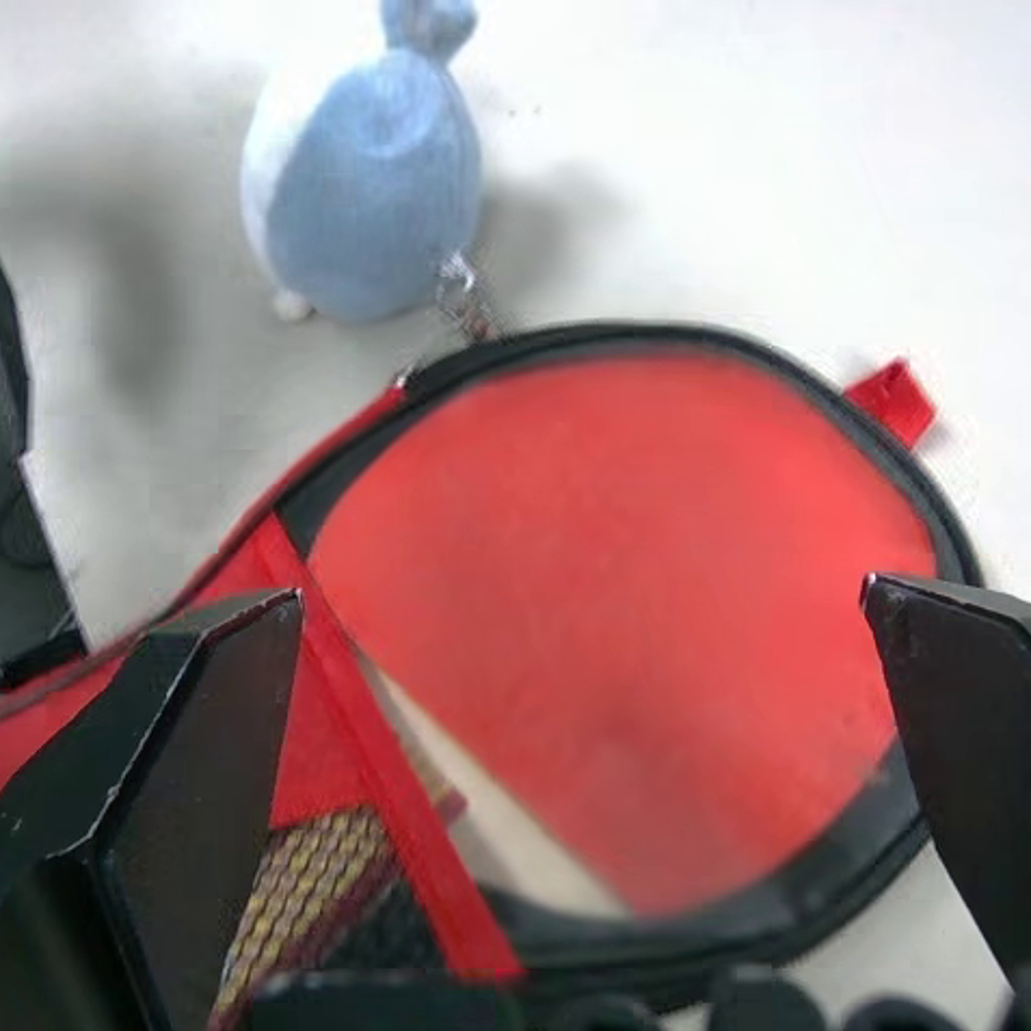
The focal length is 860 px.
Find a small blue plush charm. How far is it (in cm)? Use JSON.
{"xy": [362, 173], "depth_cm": 23.3}
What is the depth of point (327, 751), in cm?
19.5
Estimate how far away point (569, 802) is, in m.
0.19
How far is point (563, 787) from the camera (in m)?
0.19
